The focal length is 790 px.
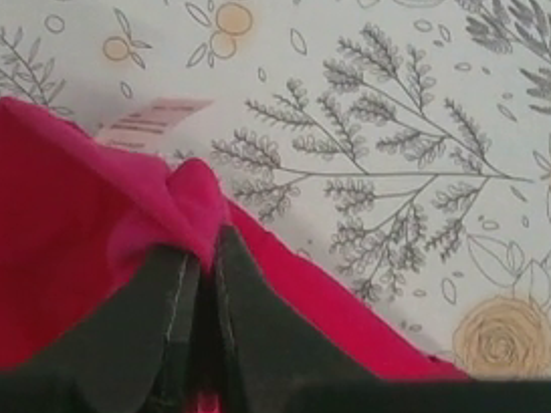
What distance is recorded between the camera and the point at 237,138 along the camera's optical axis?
0.28m

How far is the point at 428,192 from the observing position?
0.963ft

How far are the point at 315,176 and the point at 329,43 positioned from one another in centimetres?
4.8

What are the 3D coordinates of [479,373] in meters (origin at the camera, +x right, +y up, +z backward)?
(0.074, -0.061, -0.304)

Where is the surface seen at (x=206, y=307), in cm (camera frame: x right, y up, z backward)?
(-0.9, -1.2, -10.0)

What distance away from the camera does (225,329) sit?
9.5cm

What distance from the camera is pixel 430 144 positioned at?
11.51 inches

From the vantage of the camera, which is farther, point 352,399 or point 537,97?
point 537,97

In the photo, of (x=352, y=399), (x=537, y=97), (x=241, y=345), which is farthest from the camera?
(x=537, y=97)

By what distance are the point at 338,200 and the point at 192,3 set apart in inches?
3.41

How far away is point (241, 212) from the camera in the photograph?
275 mm

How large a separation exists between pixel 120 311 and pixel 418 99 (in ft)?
0.69

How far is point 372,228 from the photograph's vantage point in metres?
0.29

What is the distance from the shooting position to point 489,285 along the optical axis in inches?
11.88

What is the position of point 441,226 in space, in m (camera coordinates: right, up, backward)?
(0.060, -0.007, -0.296)

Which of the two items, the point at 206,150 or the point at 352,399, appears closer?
the point at 352,399

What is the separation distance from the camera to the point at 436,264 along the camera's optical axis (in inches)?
11.67

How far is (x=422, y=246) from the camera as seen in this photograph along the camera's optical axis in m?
0.29

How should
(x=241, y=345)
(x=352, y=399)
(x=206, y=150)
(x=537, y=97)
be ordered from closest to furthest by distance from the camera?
(x=352, y=399)
(x=241, y=345)
(x=206, y=150)
(x=537, y=97)

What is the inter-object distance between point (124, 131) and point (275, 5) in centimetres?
6.9

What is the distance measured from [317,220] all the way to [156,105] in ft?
0.23

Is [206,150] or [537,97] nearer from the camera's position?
[206,150]

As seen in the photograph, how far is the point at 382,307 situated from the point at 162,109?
10.6cm
